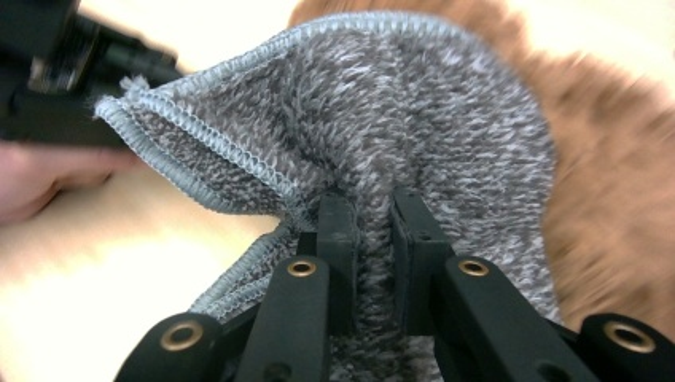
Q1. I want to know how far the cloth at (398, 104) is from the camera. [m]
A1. It's about 0.116 metres away.

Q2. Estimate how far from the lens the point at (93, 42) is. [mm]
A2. Approximately 160 millimetres.

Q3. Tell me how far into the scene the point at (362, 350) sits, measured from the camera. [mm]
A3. Estimated at 91 millimetres.

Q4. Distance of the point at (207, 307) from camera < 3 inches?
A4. Nope.

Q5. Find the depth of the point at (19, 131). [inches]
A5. Roughly 5.8 inches.

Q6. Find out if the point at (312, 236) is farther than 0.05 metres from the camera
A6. Yep.

